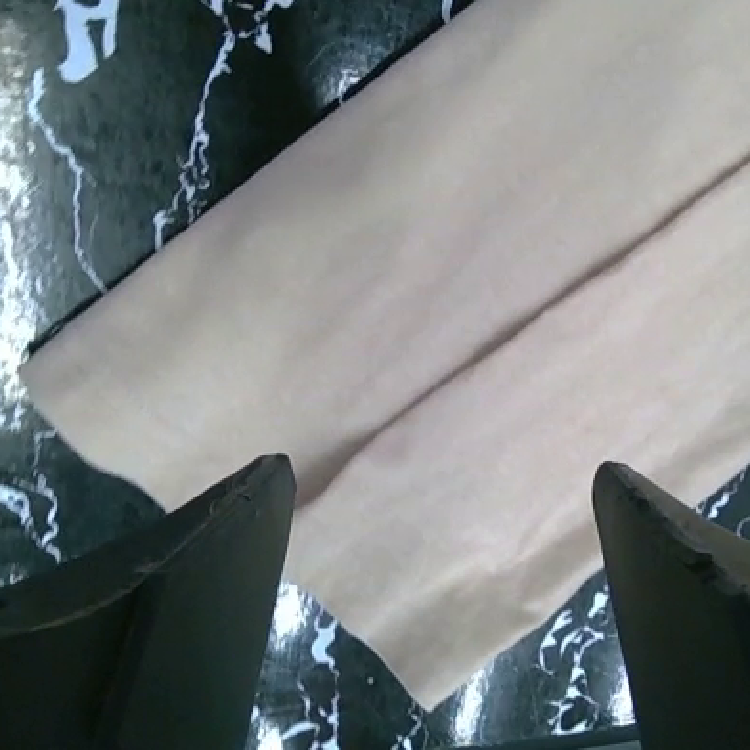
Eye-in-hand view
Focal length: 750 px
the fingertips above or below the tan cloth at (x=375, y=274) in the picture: below
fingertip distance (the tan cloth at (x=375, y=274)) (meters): 0.101
